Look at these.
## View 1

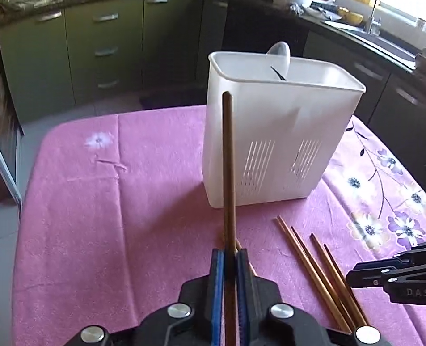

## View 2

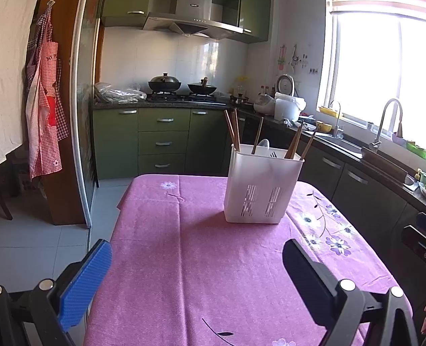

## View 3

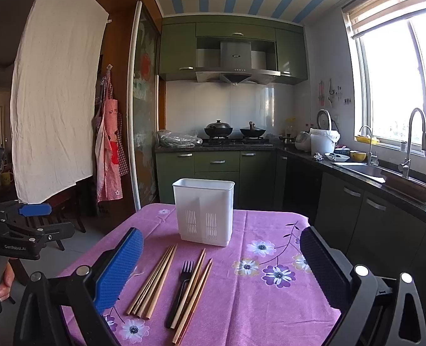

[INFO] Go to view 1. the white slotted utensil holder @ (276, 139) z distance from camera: 244mm
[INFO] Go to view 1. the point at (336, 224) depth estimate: 304mm
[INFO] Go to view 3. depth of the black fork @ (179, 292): 305mm
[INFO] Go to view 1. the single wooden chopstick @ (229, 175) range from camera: 127mm
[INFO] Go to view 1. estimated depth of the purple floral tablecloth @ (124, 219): 281mm
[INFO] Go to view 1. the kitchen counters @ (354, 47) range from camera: 824mm
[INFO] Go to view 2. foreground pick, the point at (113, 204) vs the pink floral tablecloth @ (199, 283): the pink floral tablecloth @ (199, 283)
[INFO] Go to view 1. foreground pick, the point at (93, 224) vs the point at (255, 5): the point at (93, 224)
